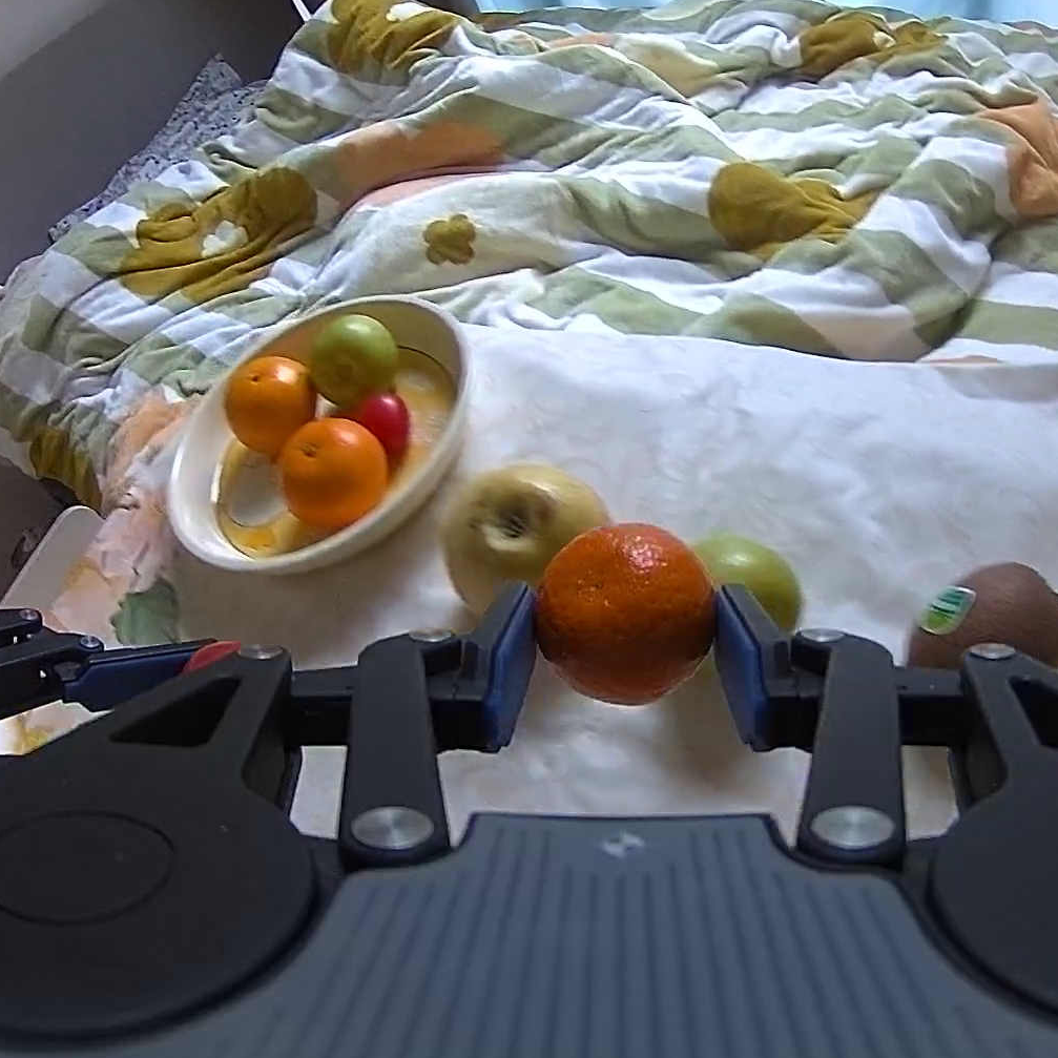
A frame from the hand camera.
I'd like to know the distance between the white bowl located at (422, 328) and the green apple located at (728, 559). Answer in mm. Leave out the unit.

251

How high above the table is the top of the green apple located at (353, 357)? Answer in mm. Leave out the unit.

55

